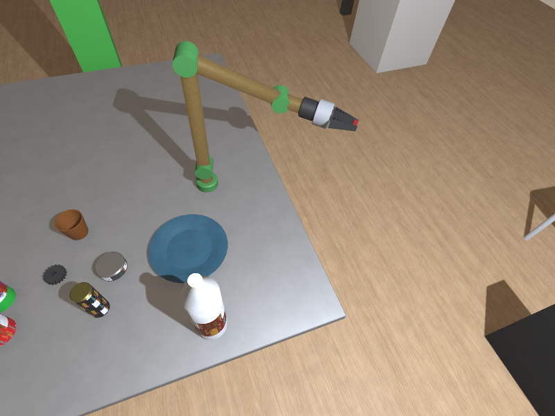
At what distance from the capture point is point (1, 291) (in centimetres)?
89.2

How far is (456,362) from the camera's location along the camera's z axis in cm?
147.5

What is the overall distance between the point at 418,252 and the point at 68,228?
1.621 metres

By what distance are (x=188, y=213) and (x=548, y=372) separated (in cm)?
149.5

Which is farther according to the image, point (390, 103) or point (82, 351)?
point (390, 103)

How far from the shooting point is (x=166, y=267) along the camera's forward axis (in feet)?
3.312

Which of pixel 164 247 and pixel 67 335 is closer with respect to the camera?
pixel 67 335

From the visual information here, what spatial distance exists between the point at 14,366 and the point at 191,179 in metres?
0.729

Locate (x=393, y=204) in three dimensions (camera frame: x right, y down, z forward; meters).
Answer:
(0.689, -0.019, 1.969)

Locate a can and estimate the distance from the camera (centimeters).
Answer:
[89,299], 83.5 centimeters

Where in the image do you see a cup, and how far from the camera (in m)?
(71, 222), 1.063 m

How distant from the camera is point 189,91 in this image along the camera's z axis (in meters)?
0.867

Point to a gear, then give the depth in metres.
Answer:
[51,274], 0.976 metres

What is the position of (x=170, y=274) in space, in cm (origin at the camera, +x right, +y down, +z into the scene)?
(-32.3, 20.2, 99.4)

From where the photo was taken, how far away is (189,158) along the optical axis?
1.289 metres

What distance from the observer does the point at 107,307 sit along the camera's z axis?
92.5 cm

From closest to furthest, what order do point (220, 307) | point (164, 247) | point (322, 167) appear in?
1. point (220, 307)
2. point (164, 247)
3. point (322, 167)

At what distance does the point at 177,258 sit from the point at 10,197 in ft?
2.112

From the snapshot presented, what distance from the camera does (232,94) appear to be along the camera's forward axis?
1.533m

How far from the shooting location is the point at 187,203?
1.165m
